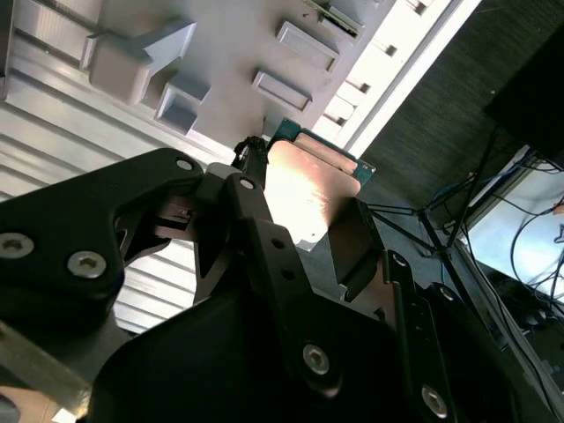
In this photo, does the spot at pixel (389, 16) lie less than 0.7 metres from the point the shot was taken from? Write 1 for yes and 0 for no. 1
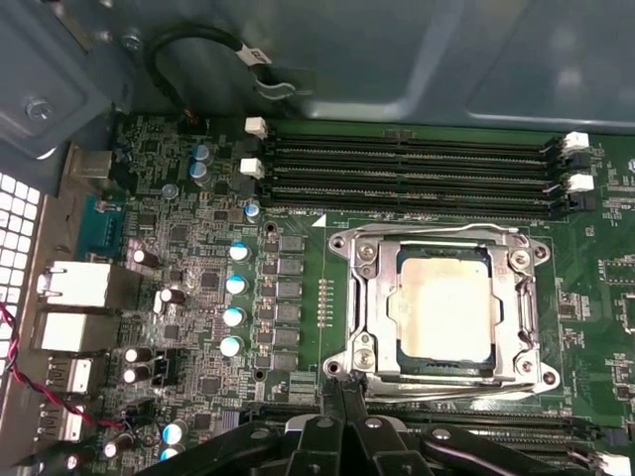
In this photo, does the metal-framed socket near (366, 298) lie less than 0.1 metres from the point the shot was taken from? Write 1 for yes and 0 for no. 0
